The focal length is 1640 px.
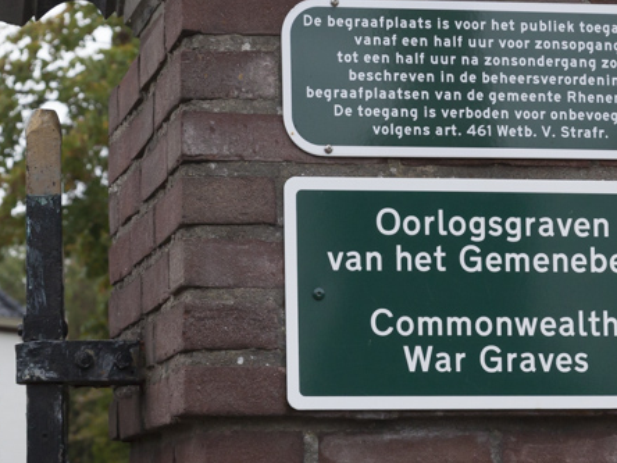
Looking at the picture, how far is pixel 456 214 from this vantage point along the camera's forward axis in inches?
118

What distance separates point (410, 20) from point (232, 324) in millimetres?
662

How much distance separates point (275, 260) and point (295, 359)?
18cm

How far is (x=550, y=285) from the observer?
302 centimetres

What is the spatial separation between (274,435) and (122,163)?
89 cm

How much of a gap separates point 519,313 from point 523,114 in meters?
0.37

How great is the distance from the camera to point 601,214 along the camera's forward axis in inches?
120

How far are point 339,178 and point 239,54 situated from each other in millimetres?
284

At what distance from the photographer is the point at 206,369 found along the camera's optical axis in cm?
281

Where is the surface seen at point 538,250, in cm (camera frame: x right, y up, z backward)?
(42, -4, -302)

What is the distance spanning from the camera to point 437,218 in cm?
299

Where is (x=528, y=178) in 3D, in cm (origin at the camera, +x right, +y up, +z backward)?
(40, 10, -304)

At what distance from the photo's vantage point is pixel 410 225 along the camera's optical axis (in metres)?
2.98

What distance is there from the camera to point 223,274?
2853 millimetres

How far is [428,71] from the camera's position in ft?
9.97

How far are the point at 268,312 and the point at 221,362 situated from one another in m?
0.12

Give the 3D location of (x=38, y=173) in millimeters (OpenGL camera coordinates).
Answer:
(-507, 110, -3049)

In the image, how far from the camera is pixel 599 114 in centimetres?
310
